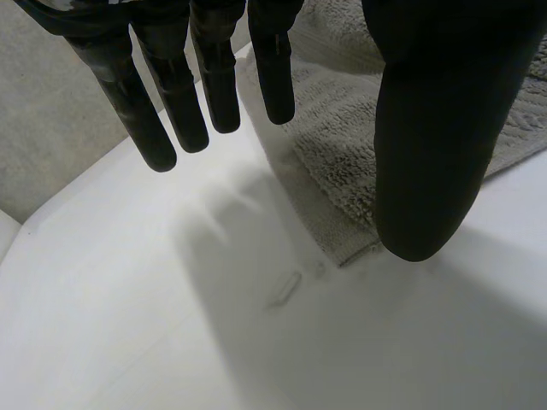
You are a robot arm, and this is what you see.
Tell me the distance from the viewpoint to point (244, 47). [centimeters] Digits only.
62.8
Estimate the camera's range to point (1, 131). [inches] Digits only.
20.7
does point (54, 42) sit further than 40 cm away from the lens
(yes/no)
yes
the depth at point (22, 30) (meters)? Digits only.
0.496
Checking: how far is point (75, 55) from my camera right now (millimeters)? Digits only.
533
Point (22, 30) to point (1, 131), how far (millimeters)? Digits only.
157
